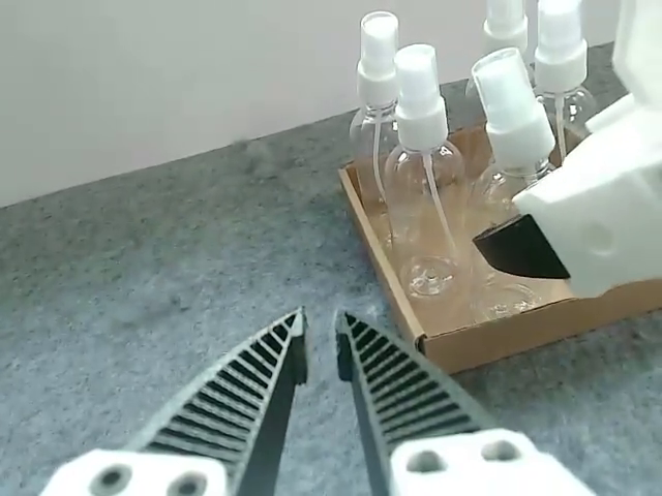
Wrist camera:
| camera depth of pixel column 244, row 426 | 8.8 centimeters |
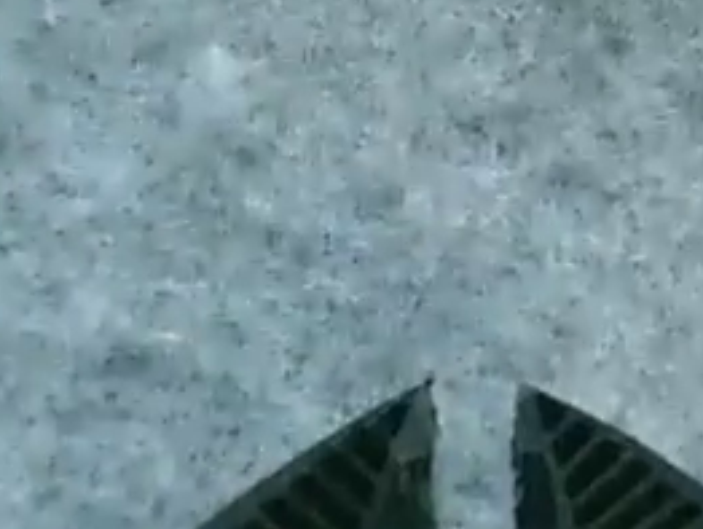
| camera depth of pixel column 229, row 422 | 14.0 centimeters |
